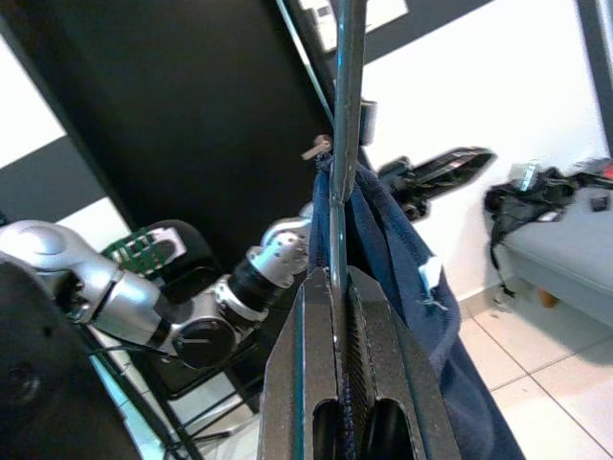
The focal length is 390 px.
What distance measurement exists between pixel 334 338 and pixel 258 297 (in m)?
0.379

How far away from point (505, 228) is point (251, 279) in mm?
983

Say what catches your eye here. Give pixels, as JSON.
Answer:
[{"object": "grey hanger", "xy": [343, 144]}]

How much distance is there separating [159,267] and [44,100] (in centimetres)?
52.5

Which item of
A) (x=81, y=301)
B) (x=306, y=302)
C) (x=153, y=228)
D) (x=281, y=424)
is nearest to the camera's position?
(x=281, y=424)

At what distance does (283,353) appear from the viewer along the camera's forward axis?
7.6 cm

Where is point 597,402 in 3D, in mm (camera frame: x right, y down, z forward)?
(739, 462, 998)

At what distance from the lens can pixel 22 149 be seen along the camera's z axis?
3.406ft

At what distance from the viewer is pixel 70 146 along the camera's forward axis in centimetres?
104.9

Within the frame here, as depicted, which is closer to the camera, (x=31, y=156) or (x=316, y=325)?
(x=316, y=325)

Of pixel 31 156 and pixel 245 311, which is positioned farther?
pixel 31 156

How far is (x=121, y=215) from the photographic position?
1112mm

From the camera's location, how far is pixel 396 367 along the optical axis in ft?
0.234

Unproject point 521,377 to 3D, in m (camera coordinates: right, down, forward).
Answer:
(0.627, 0.454, 1.140)

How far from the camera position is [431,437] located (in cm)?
6.3

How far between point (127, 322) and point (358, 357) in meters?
0.384

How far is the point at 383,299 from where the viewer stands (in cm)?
8.8

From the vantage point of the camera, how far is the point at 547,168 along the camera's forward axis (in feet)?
3.965
